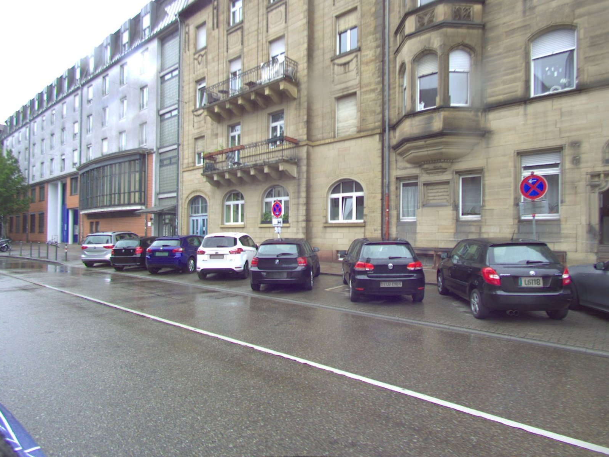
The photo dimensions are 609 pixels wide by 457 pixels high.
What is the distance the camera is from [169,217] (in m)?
28.5

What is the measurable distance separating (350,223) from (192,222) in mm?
12650

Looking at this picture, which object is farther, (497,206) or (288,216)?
(288,216)

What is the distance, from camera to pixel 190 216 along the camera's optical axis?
81.5 ft

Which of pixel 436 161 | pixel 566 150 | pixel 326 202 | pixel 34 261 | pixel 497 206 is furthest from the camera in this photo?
pixel 34 261

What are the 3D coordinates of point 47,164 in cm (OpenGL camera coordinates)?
(-3017, 730, -4444)

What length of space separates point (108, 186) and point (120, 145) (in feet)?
12.6

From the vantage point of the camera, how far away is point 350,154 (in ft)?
53.7

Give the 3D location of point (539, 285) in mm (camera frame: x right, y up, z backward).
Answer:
(4129, -970, -6712)

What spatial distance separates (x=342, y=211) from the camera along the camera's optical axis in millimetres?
16968

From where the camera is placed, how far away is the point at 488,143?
12698mm

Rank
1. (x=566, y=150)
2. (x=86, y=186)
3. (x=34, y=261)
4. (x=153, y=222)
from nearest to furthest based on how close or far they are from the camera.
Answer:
(x=566, y=150), (x=34, y=261), (x=153, y=222), (x=86, y=186)

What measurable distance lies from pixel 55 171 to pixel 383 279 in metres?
45.7

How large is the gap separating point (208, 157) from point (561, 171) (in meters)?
16.0

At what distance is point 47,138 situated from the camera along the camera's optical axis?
44813 mm

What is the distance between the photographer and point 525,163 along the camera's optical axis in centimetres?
1220

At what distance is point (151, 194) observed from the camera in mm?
27876

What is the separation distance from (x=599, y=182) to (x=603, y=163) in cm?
51

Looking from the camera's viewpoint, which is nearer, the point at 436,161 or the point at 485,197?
the point at 485,197

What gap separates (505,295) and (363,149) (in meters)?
10.1

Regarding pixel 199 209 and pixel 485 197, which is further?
pixel 199 209

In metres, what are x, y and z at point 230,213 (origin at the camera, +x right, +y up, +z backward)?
(-4.15, 0.80, -21.36)

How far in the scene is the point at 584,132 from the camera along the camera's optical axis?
11.0 metres
